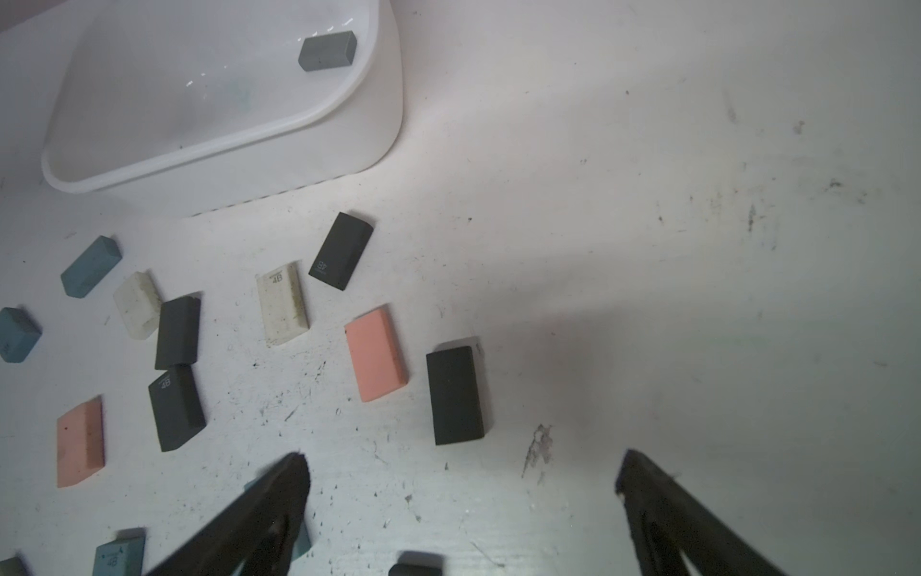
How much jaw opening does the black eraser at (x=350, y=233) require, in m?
About 0.026 metres
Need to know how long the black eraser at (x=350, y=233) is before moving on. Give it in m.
About 0.044 metres
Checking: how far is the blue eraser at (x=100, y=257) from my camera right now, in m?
About 0.263 metres
